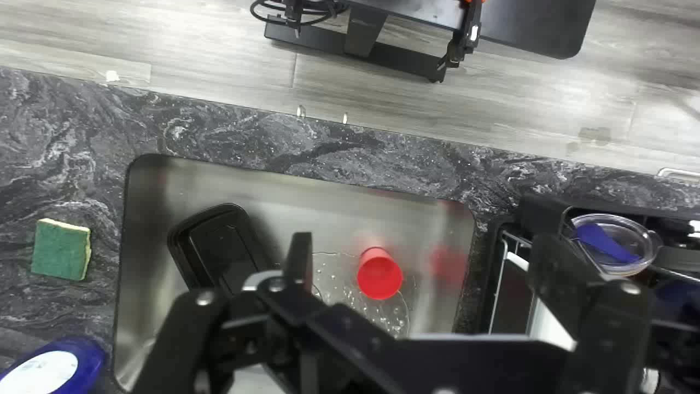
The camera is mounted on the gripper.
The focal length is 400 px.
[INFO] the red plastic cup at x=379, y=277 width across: 8.5cm
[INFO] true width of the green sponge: 7.9cm
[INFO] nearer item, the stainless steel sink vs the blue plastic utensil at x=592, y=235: The blue plastic utensil
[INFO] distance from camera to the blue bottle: 56.3cm
